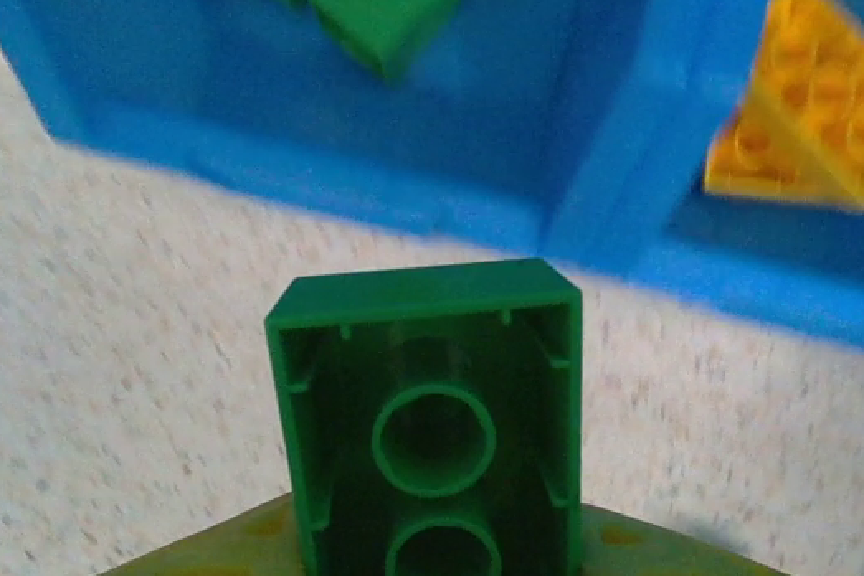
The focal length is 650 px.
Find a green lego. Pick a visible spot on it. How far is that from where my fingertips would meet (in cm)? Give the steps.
Where the fingertips would meet: pixel (446, 536), depth: about 9.3 cm
Green lego: pixel (428, 383), depth: about 7.4 cm
Ahead = object depth - fingertip depth = 7.4 - 9.3 = -1.9 cm
Right of the fingertips: about -0.2 cm
Down from the fingertips: about -2.5 cm
Straight-line distance = sqrt(ahead^2 + right^2 + down^2) = sqrt((-1.9)^2 + (-0.2)^2 + (-2.5)^2) = 3.1 cm
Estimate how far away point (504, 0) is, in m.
0.228
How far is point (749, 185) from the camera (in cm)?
20.6
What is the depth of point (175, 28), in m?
0.205
